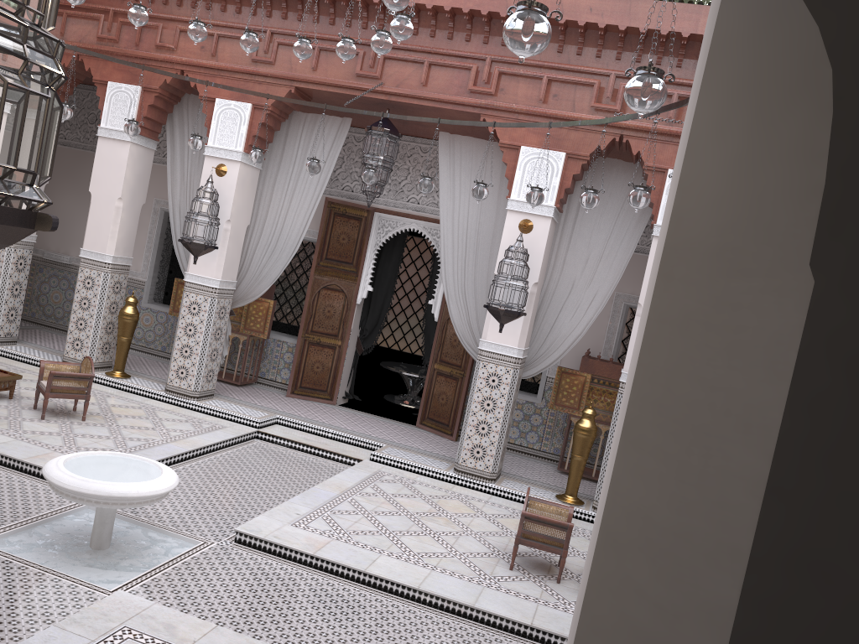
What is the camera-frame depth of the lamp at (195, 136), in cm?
378.5
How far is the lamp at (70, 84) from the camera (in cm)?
361.1
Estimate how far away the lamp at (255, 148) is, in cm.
379.8
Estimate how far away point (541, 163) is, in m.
3.095
